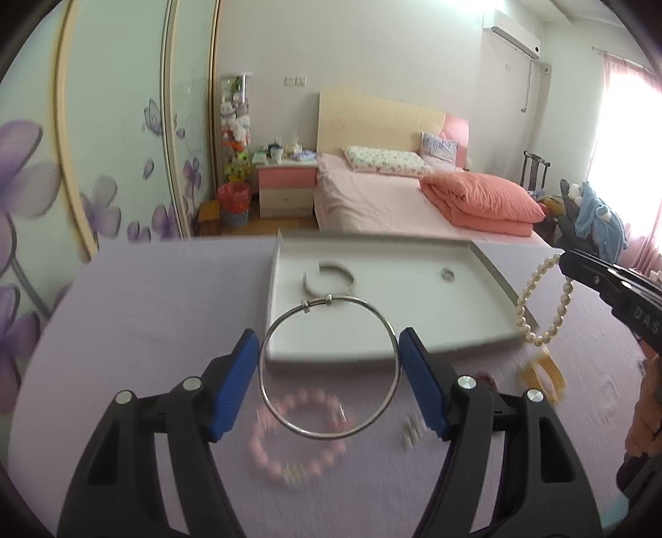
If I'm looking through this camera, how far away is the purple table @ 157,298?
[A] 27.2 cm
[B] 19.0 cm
[A]

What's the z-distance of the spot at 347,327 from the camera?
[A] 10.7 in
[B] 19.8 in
[A]

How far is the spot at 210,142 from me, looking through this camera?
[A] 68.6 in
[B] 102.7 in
[A]

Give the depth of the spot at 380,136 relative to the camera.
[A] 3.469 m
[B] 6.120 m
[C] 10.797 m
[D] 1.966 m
[D]

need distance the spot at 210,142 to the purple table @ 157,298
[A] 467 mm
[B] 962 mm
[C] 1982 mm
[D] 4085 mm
[C]

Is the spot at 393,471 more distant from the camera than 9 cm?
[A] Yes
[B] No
[A]

